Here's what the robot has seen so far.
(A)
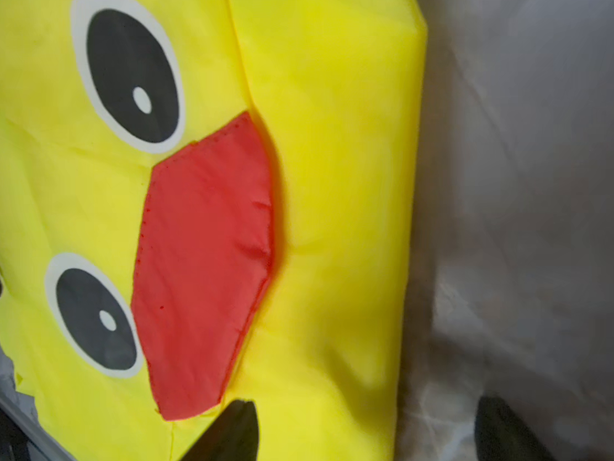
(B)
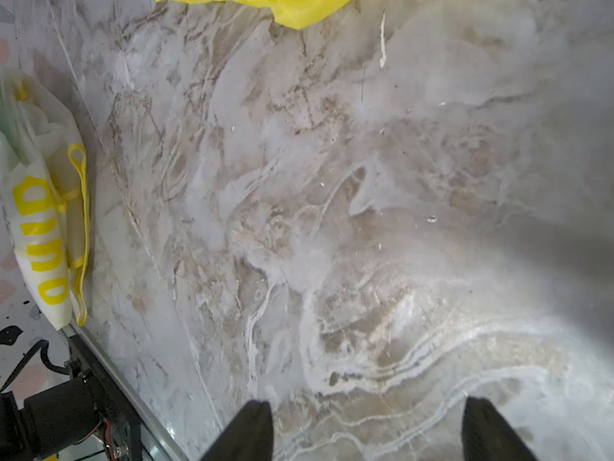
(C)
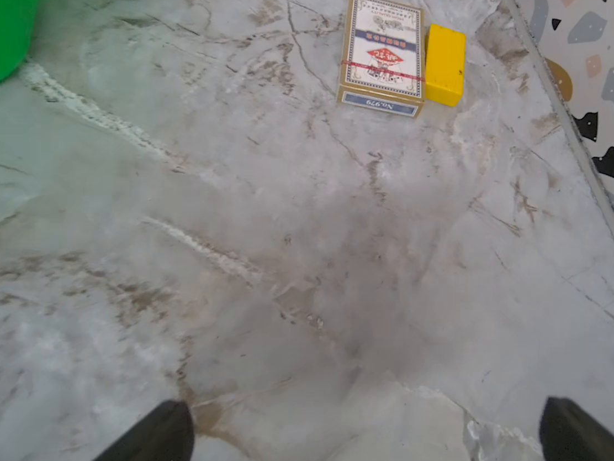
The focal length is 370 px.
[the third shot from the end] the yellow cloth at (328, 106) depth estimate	8.8 cm
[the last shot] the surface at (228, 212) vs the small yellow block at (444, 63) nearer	the surface at (228, 212)
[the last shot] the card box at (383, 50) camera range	24.9 cm
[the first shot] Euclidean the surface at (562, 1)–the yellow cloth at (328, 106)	5.2 cm
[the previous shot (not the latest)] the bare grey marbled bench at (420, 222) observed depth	13.9 cm
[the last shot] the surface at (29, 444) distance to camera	18.0 cm
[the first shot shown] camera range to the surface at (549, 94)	6.7 cm
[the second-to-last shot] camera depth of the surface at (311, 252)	19.0 cm
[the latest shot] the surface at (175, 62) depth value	25.4 cm
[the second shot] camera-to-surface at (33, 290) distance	41.4 cm
